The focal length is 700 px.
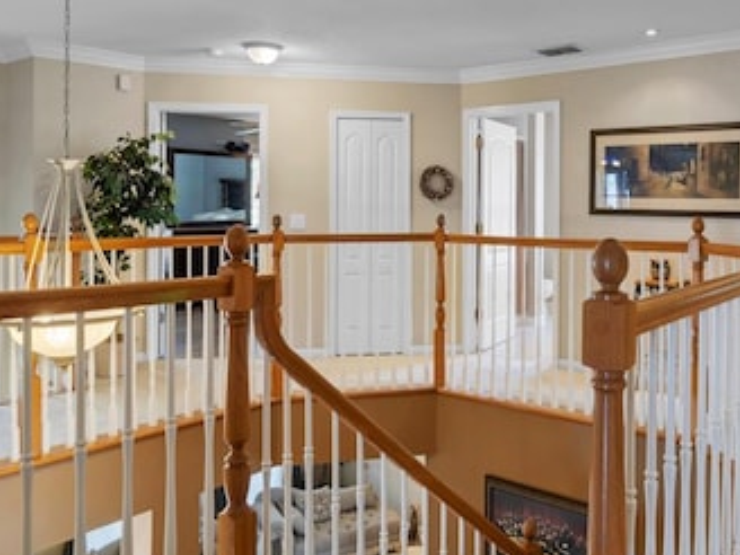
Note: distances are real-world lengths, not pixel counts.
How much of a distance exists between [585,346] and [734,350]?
72cm

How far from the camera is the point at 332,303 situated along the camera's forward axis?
5934mm

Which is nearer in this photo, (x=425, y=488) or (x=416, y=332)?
(x=425, y=488)

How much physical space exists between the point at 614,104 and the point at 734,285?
3.89 meters

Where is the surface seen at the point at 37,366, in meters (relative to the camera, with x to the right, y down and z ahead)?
(-1.69, 0.44, 3.93)

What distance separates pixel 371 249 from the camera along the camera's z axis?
6105 millimetres

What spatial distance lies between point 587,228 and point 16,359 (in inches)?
156

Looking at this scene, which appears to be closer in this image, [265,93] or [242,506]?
[242,506]

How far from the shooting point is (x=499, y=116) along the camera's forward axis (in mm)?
6022

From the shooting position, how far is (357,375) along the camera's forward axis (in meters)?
5.08

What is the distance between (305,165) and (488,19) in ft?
7.54

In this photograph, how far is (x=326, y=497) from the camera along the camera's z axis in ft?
23.7

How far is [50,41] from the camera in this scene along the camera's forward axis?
5316 millimetres

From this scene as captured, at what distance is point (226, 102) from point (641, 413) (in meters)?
4.13

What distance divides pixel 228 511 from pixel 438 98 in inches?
191

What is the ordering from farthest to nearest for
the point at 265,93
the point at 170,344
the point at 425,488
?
the point at 265,93, the point at 425,488, the point at 170,344

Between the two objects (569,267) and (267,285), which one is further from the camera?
(569,267)

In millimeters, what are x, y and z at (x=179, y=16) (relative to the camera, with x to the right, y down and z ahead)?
(-1209, -1686, 4538)

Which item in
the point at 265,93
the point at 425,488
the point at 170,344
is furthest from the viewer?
the point at 265,93

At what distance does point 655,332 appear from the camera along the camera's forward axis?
4.95 ft

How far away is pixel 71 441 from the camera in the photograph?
379 centimetres

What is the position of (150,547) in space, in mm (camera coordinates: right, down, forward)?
(-1152, 1426, 4123)

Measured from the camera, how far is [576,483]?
4.13 meters
